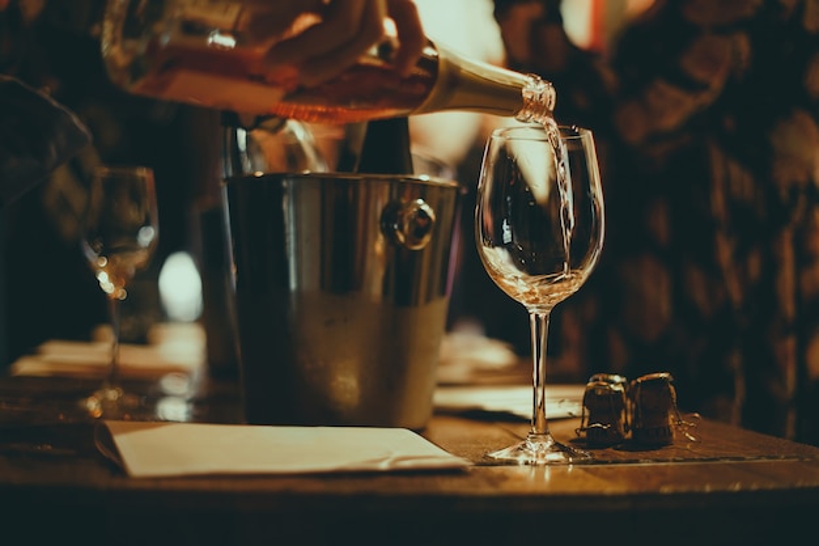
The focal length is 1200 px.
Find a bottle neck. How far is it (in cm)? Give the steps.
Location: (487, 89)
Endpoints: (436, 81), (554, 101)
Size in the image = √((554 − 436)² + (101 − 81)²) = 120 px
Physical size ≈ 8.5 cm
Distance from the camera = focal length × physical size / size in the image = 1200 × 8.5 / 120 = 85.0 cm
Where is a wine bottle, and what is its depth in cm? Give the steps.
Location: (386, 148)
Endpoints: (377, 173), (397, 118)
Size in the image = √((397 − 377)² + (173 − 118)²) = 59 px
Physical size ≈ 4.7 cm
Distance from the camera = focal length × physical size / size in the image = 1200 × 4.7 / 59 = 95.6 cm
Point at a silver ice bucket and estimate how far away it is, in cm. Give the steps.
Location: (340, 296)
Endpoints: (335, 424), (343, 176)
Size in the image = √((343 − 335)² + (424 − 176)²) = 248 px
Physical size ≈ 17.4 cm
Distance from the camera = focal length × physical size / size in the image = 1200 × 17.4 / 248 = 84.2 cm
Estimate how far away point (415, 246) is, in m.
0.854
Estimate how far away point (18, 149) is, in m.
0.869
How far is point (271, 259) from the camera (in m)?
0.842
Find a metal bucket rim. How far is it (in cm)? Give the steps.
Location: (344, 178)
Endpoints: (226, 178), (459, 183)
Size in the image = √((459 − 226)² + (183 − 178)²) = 233 px
Physical size ≈ 16.4 cm
Distance from the camera = focal length × physical size / size in the image = 1200 × 16.4 / 233 = 84.5 cm
